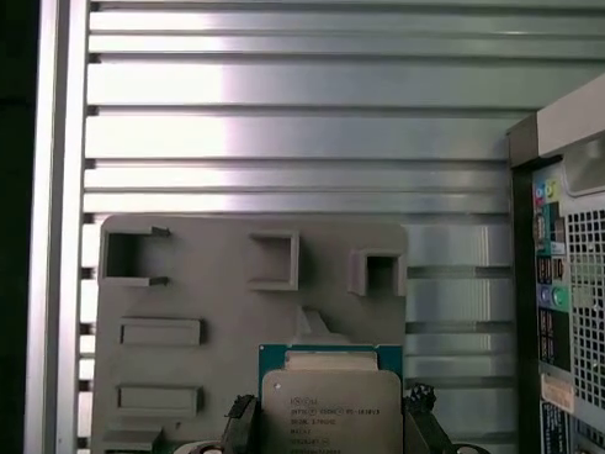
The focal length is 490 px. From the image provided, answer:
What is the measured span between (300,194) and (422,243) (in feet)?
0.32

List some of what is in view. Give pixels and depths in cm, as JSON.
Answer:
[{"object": "grey tray", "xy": [192, 290], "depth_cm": 34.6}, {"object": "slatted aluminium table", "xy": [302, 82], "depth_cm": 36.3}, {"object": "cpu", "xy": [330, 427], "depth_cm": 14.7}]

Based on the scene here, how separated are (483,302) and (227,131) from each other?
0.23m

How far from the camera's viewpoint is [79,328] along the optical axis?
34.9 centimetres

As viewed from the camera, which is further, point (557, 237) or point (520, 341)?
point (520, 341)

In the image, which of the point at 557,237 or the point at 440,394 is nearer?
the point at 557,237

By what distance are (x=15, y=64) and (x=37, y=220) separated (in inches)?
42.33

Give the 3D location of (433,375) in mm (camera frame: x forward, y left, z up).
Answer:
(353, -94, -107)

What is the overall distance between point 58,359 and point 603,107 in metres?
0.38

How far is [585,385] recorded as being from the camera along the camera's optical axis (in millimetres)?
284

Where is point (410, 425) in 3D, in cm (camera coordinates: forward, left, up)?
(14.0, -3.1, -5.7)

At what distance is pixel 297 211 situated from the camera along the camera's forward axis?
0.36 meters

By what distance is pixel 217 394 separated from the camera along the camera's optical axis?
1.121ft

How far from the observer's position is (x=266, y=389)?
0.15m

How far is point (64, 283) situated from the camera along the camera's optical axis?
350 mm

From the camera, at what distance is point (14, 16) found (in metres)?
1.21

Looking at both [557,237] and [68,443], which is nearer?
[557,237]

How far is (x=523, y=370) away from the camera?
0.34 metres
